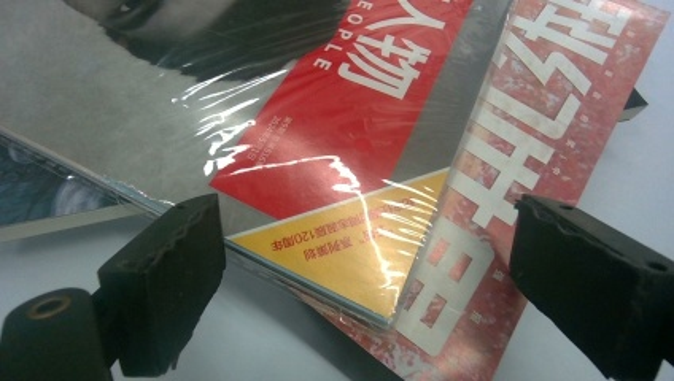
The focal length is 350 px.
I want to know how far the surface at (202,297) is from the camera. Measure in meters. 0.079 meters
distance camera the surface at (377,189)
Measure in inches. 3.8 inches
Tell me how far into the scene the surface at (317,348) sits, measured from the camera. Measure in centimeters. 11.4 centimeters
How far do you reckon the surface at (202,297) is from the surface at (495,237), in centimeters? 8.5 centimeters
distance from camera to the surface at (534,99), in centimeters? 12.7 centimeters
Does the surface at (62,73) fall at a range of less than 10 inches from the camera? yep
